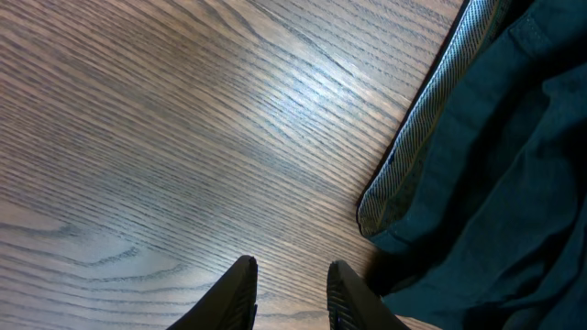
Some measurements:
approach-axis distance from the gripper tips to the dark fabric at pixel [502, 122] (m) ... 0.121
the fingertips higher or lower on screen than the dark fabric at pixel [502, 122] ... lower
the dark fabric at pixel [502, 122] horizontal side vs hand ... right
